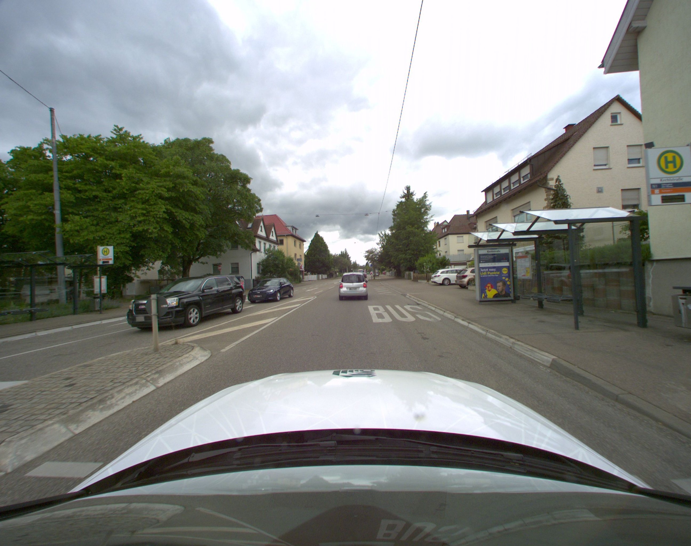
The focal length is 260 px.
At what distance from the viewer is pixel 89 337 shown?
751cm

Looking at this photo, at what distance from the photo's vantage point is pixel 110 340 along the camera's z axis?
6993 millimetres

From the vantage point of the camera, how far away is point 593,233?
52.6 ft

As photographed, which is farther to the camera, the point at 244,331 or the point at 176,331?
the point at 176,331

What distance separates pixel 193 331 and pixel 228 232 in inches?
798

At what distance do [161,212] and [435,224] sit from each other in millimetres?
73061

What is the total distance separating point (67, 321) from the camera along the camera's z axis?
10534 millimetres

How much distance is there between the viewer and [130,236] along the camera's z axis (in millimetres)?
16696

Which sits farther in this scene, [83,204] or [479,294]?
[83,204]

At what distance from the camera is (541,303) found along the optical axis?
8500 mm

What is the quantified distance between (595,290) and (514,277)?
2.35 meters

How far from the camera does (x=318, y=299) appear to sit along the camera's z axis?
15689 mm

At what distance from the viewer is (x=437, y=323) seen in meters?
7.48

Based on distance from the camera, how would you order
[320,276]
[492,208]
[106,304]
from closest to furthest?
1. [106,304]
2. [492,208]
3. [320,276]

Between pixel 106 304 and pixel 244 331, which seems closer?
pixel 244 331

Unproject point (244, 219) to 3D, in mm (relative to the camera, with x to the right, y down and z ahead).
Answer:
(-12277, -5904, 29887)

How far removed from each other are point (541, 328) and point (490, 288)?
453 cm

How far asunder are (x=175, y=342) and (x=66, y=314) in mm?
12011

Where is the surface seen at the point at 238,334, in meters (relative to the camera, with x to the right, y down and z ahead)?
(-2.95, 1.64, 6.84)

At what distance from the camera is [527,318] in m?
6.89

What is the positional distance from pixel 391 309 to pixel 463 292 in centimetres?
661

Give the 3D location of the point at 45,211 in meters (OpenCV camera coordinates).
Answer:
(-17.18, -3.36, 14.56)

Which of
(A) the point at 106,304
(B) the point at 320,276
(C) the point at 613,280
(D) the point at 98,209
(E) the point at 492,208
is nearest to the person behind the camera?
(C) the point at 613,280
